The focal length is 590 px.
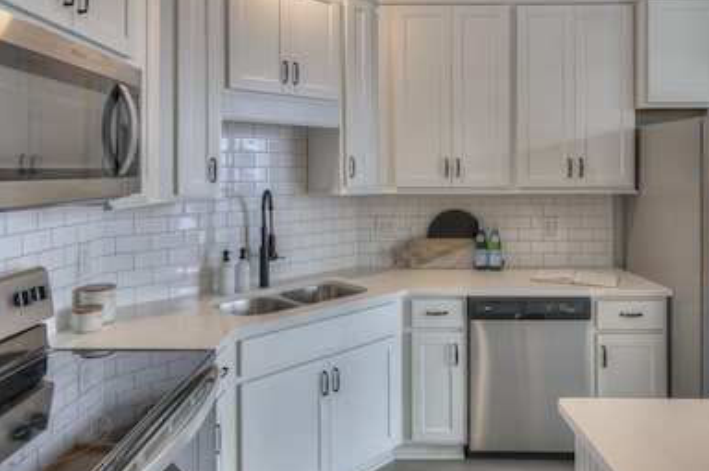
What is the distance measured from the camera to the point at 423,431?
3.10 m

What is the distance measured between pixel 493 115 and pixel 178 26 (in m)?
1.77

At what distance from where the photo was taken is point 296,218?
10.8ft

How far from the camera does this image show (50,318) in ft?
6.65

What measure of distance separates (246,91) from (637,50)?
2.19 meters

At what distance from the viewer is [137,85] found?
1.91 metres

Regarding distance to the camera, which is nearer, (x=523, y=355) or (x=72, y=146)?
(x=72, y=146)

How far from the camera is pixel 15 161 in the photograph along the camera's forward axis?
50.4 inches

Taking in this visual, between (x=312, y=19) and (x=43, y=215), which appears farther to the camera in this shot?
(x=312, y=19)

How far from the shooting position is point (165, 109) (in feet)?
7.71

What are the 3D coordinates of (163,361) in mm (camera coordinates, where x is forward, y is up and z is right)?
(1817, -368, -570)

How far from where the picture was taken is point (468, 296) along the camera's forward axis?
304cm

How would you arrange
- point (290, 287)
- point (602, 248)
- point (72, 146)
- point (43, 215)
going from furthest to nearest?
point (602, 248)
point (290, 287)
point (43, 215)
point (72, 146)

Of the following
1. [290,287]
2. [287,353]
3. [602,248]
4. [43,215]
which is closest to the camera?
[43,215]

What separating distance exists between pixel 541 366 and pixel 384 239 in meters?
1.17

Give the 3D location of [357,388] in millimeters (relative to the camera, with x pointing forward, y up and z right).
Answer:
(2823, -703, 17)

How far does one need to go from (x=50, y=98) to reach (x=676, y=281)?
9.24ft

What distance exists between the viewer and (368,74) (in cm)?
317

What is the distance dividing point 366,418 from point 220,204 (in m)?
1.26

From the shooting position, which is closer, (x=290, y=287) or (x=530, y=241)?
(x=290, y=287)

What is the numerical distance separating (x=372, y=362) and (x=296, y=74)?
56.7 inches

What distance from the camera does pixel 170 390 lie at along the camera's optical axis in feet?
5.16

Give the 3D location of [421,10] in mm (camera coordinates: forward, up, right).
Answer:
(3205, 1280, 384)
